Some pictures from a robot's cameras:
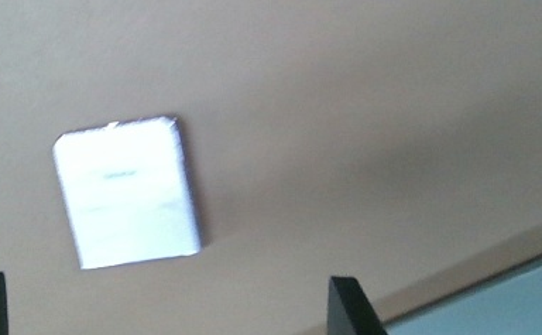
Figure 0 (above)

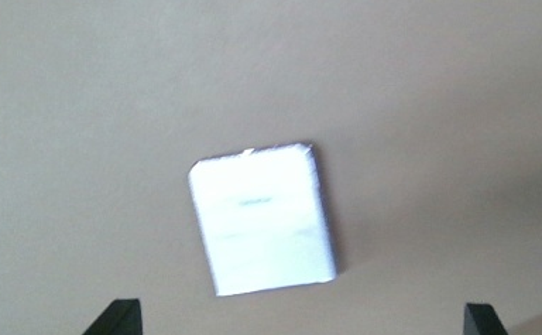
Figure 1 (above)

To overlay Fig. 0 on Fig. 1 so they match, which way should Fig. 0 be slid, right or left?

right

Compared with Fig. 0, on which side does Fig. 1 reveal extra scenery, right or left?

left

